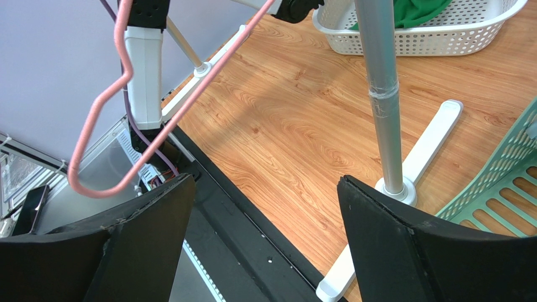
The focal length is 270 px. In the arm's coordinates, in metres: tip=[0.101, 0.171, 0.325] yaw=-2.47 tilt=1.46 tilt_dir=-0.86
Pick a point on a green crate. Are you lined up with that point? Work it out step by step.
Green crate: pixel (509, 164)
Going straight down, the gripper lands at: (342, 267)
Error right in the picture ≈ 0.231 m
Error up in the picture ≈ 0.103 m
Picture right, in the arm's axes = (cos(yaw), sin(yaw)) = (cos(-2.47), sin(-2.47)) = (-0.783, -0.622)
Picture up, in the arm's axes = (-sin(yaw), cos(yaw)) = (0.622, -0.783)
Move = error right × picture right + error up × picture up = 0.231 × (-0.783, -0.622) + 0.103 × (0.622, -0.783) = (-0.117, -0.224) m
Target = tip + move = (0.101, 0.171) + (-0.117, -0.224) = (-0.016, -0.053) m
Distance to move = √((-0.117)² + (-0.224)²) = 0.253 m
Lined up (within 0.02 m)? 0.253 ≥ 0.02, so no
